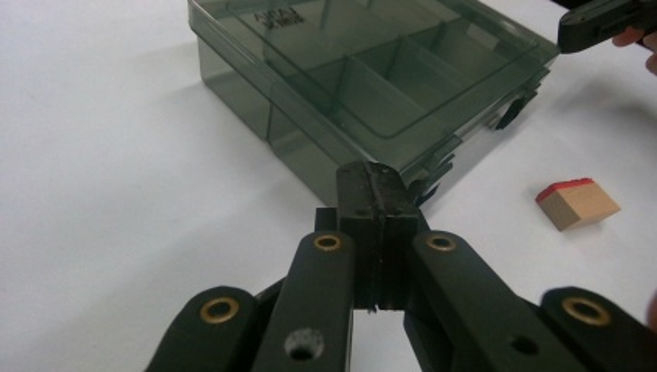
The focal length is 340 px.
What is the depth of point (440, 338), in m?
0.064
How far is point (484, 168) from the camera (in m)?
0.206
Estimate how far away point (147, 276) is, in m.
0.123
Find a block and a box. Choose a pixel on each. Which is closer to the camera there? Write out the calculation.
Block: at (575, 203), depth ≈ 18.2 cm
Box: at (371, 81), depth ≈ 15.7 cm
Compare the depths: 15.7 < 18.2
Closer: box
